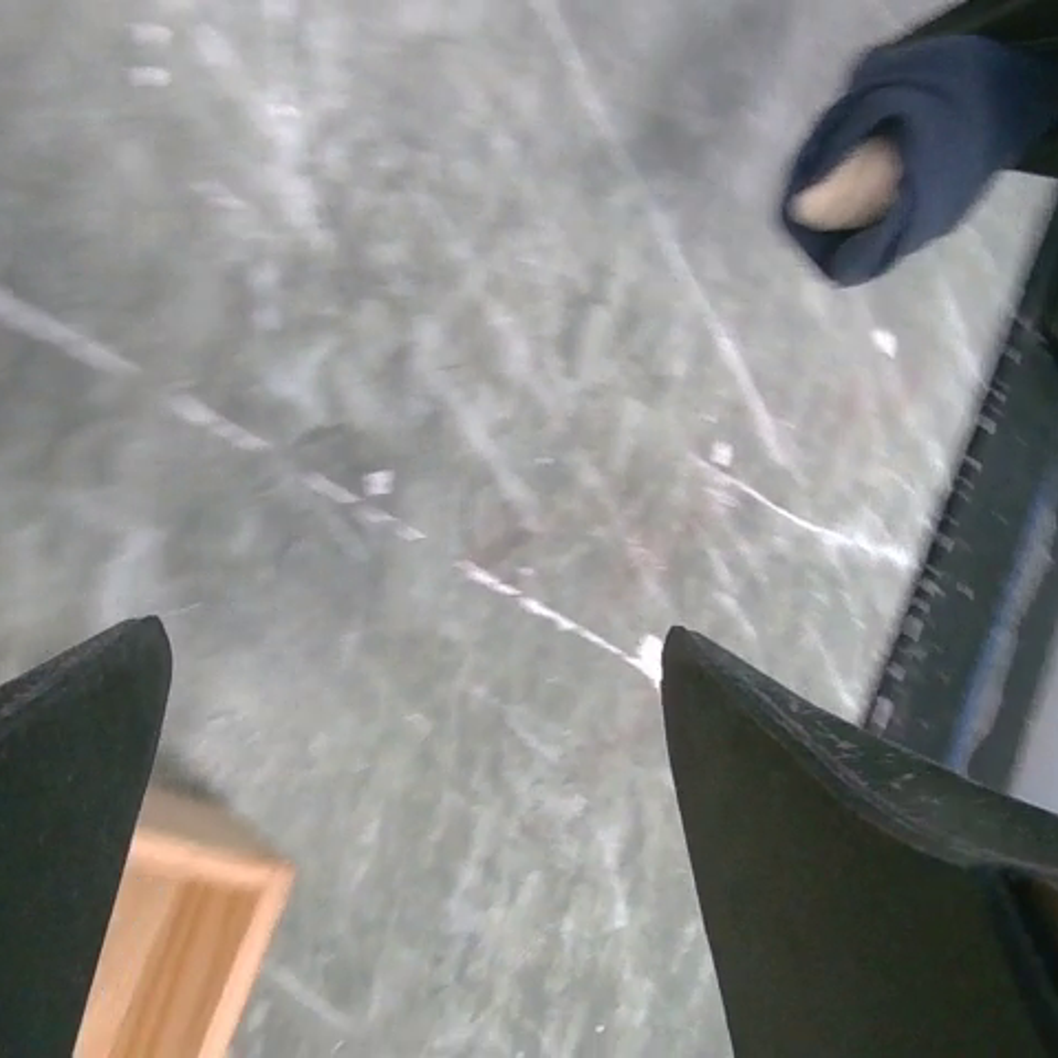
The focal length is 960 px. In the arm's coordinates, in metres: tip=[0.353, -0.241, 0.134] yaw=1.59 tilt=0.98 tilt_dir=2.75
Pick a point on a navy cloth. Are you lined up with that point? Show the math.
Navy cloth: pixel (964, 98)
Spot straight below the gripper: (194, 588)
Gap right in the image: about 0.155 m
Gap up in the image: about 0.124 m
Image right, in the arm's axes = (cos(yaw), sin(yaw)) = (cos(1.59), sin(1.59)) = (-0.019, 1.000)
Image up, in the arm's axes = (-sin(yaw), cos(yaw)) = (-1.000, -0.019)
Move = gap right * image right + gap up * image up = 0.155 * (-0.019, 1.000) + 0.124 * (-1.000, -0.019) = (-0.127, 0.153) m
New position = tip + move = (0.353, -0.241) + (-0.127, 0.153) = (0.226, -0.088) m
Length of the move = sqrt((-0.127)^2 + 0.153^2) = 0.199 m
Lined up (within 0.02 m)? 0.199 >= 0.02, so no
